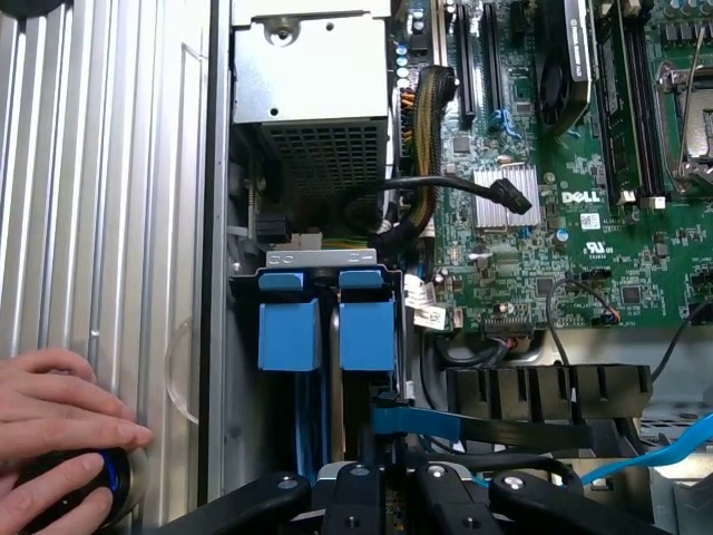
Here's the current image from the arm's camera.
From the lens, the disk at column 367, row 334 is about 17.2cm away.
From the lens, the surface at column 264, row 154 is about 20.3cm away.
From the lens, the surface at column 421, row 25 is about 33.4cm away.
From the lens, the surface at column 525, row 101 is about 32.7cm away.
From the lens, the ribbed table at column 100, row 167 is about 36.4cm away.
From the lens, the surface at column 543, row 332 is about 31.5cm away.
